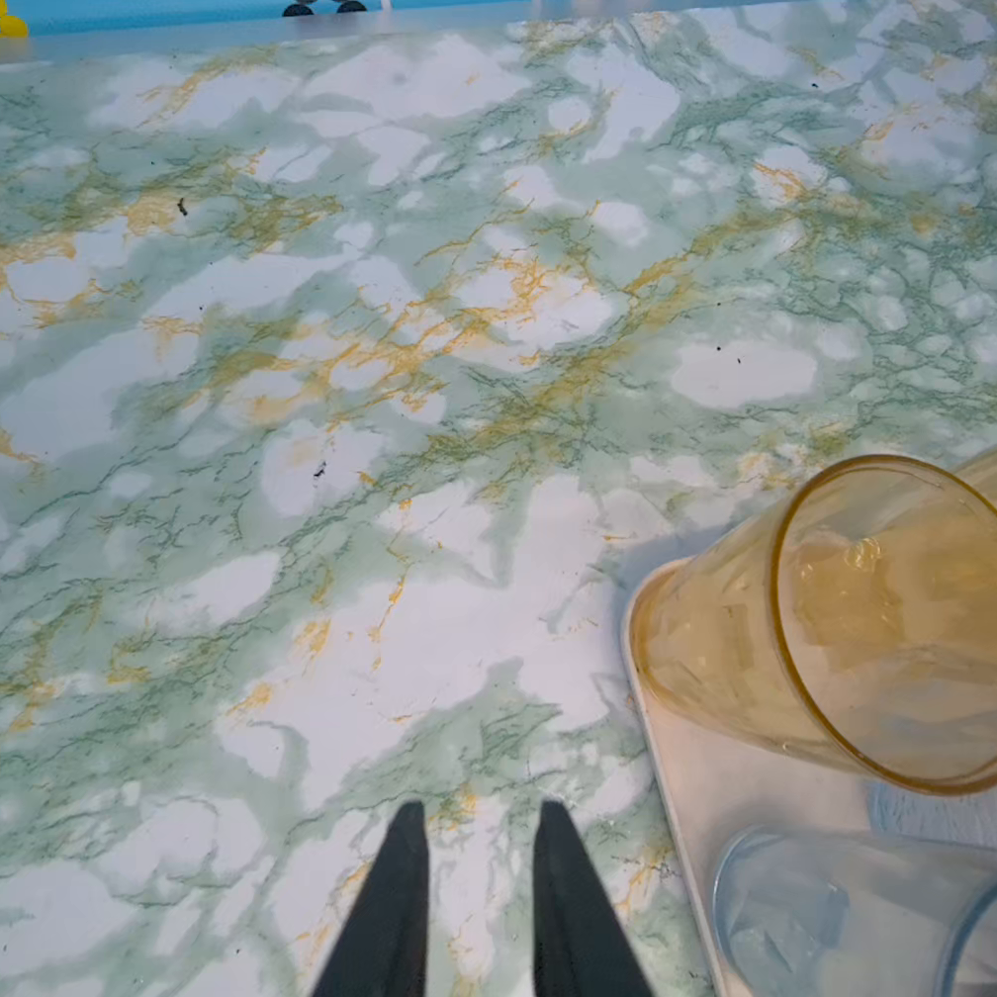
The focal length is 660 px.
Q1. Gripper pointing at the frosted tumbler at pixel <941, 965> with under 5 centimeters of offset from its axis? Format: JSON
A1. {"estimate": false}

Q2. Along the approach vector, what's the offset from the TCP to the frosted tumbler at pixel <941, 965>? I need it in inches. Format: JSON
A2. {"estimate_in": 1.0}

